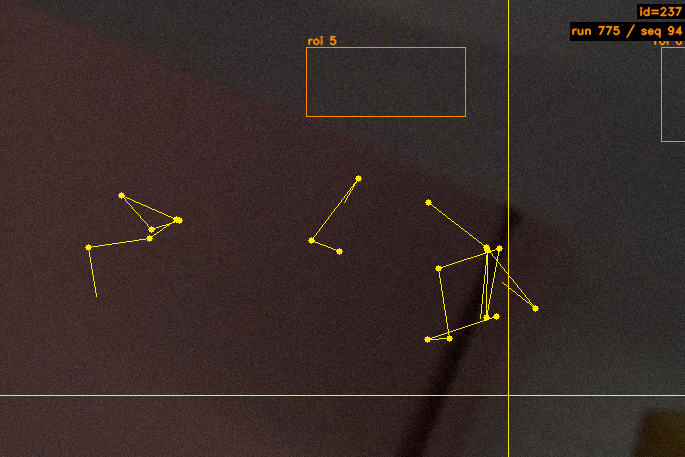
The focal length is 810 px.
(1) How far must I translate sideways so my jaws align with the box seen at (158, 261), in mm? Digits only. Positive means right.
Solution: -32
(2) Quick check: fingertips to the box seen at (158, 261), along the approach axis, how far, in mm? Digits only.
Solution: 71
